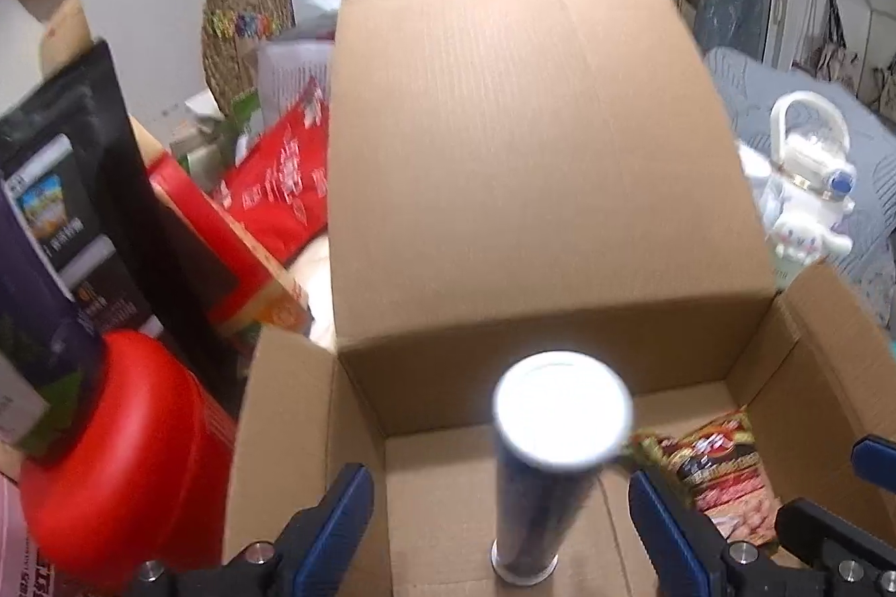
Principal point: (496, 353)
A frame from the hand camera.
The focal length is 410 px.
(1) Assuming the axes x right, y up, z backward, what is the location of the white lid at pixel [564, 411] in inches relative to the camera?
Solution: (0.5, -0.4, -3.2)
